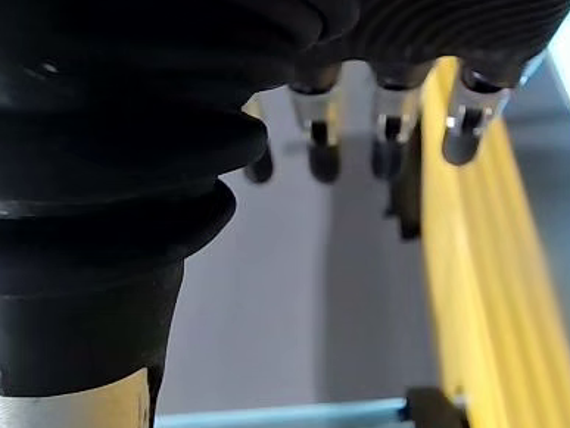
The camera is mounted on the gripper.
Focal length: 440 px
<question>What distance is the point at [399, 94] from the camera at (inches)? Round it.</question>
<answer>Roughly 6 in.</answer>
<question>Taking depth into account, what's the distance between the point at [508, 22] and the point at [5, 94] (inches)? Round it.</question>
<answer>Roughly 3 in.</answer>
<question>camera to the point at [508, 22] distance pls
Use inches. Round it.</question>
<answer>Roughly 3 in.</answer>
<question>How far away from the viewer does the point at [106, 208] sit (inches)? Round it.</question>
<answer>Roughly 2 in.</answer>
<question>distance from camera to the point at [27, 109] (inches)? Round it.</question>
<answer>Roughly 2 in.</answer>
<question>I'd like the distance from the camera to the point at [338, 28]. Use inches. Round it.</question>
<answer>Roughly 3 in.</answer>
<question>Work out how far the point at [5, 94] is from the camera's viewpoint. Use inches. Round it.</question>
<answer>Roughly 2 in.</answer>
